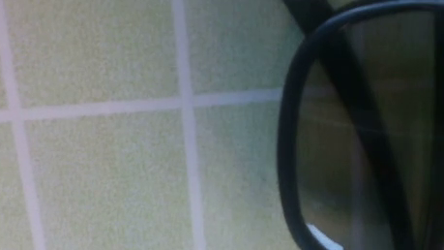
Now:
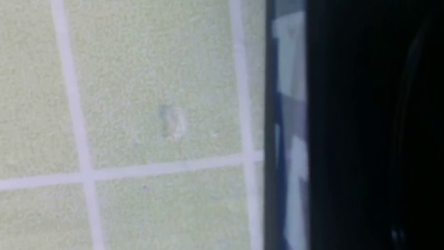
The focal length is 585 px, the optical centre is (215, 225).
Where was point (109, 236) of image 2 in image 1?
out of view
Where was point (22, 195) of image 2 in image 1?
out of view
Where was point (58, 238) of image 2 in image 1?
out of view
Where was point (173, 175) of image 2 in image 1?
out of view
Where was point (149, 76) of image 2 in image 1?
out of view
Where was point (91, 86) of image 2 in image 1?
out of view
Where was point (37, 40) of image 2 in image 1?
out of view
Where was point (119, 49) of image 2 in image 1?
out of view
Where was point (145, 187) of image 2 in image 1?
out of view
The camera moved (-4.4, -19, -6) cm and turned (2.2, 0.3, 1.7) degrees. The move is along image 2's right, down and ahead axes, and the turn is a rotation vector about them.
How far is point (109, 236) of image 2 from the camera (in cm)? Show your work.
In image 1: out of view, so can't triangulate
Depth: about 14.5 cm
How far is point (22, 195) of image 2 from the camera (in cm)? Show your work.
In image 1: out of view, so can't triangulate
Depth: about 14.1 cm
